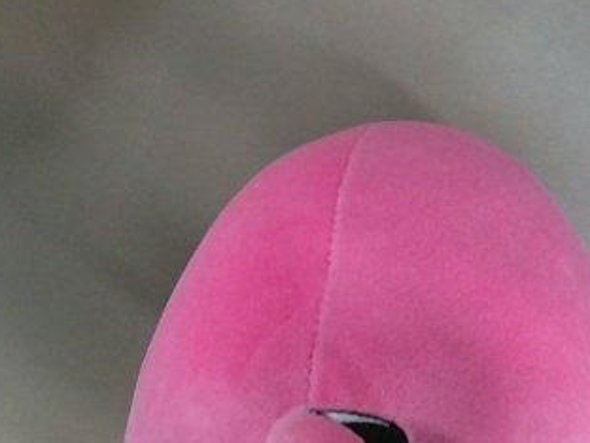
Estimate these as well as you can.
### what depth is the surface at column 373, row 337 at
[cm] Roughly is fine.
17 cm

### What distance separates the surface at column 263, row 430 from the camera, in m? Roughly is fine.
0.16 m

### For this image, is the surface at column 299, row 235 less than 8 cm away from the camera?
no

